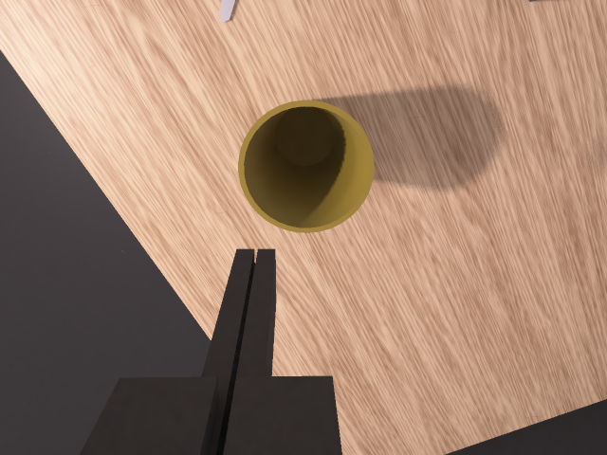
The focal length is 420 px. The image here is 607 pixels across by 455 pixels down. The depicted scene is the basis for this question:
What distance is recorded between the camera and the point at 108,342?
3.981ft

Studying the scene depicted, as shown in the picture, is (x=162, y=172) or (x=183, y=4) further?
(x=162, y=172)

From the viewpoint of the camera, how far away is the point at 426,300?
365 mm

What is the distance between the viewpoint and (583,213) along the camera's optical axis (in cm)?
33.5

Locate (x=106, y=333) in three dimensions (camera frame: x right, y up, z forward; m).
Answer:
(-0.561, -0.302, 1.201)

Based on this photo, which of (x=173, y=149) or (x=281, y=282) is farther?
(x=281, y=282)

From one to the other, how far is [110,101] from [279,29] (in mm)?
130

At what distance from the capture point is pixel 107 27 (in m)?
0.281

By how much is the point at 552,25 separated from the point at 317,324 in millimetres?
286

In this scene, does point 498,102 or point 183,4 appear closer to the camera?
point 183,4

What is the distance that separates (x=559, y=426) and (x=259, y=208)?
0.561 meters

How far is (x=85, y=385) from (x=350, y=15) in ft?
4.461

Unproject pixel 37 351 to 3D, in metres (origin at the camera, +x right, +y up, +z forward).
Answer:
(-0.774, -0.360, 1.224)

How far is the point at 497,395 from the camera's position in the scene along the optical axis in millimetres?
408

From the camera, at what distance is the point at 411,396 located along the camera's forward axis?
408 mm

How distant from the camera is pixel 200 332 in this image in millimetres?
1201

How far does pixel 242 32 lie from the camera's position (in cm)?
28.3

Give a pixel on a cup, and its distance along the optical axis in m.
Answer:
(305,166), 0.313 m
